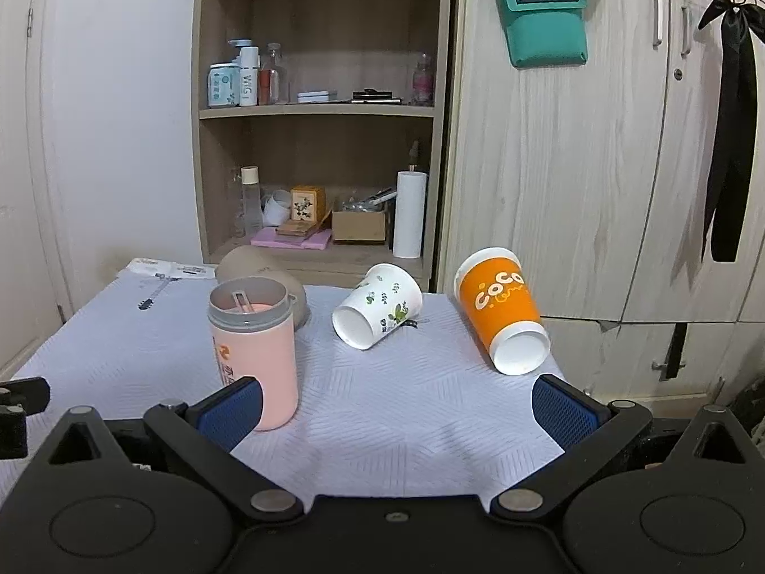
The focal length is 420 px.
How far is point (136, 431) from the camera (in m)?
0.08
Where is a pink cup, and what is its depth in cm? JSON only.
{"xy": [261, 315], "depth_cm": 26.3}
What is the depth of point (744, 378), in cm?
85.0
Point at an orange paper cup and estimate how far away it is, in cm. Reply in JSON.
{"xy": [492, 294], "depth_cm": 42.4}
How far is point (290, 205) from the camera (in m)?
0.98
